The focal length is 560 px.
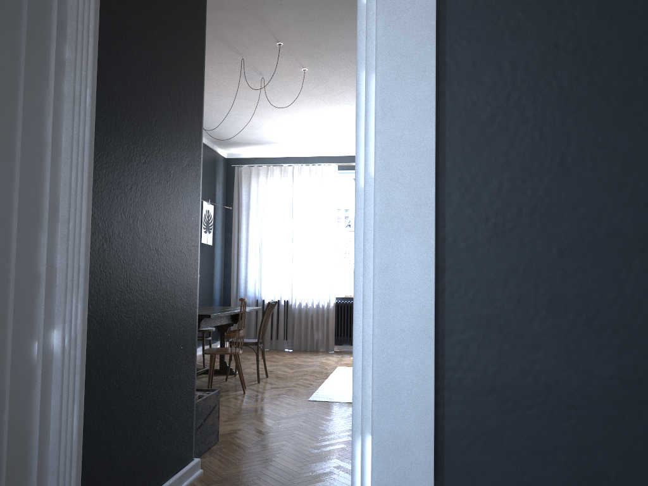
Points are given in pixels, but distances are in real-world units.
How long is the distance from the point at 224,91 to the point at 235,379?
3.00 metres

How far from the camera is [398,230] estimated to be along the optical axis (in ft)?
2.25

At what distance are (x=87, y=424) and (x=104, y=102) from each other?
3.75ft

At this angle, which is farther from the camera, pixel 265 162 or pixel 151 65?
pixel 265 162

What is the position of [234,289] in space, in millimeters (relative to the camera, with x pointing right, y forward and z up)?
(-1357, 8507, -569)

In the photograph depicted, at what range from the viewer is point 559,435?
672 millimetres

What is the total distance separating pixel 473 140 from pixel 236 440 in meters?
3.21

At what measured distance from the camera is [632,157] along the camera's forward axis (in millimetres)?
677

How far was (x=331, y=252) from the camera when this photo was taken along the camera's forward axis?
827cm

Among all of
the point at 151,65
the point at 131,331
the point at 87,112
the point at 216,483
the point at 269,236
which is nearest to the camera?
the point at 87,112

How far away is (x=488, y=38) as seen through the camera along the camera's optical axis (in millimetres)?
712

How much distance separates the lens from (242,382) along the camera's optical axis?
16.5 ft

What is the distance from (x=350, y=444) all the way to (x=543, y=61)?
3.14m

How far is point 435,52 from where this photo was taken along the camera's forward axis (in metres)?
0.69

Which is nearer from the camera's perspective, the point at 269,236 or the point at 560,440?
the point at 560,440

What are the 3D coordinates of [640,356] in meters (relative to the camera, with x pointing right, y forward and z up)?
(0.37, 0.66, -0.12)

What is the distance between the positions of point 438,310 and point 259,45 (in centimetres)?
448

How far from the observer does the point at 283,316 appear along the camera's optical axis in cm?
835

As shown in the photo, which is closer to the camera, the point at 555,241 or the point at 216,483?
the point at 555,241

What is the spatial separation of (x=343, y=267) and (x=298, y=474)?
19.1 ft

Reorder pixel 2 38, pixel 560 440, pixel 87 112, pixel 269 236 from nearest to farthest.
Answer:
pixel 560 440
pixel 2 38
pixel 87 112
pixel 269 236

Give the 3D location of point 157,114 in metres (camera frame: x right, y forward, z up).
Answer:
(-0.73, 2.46, 0.60)

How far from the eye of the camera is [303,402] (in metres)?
4.72
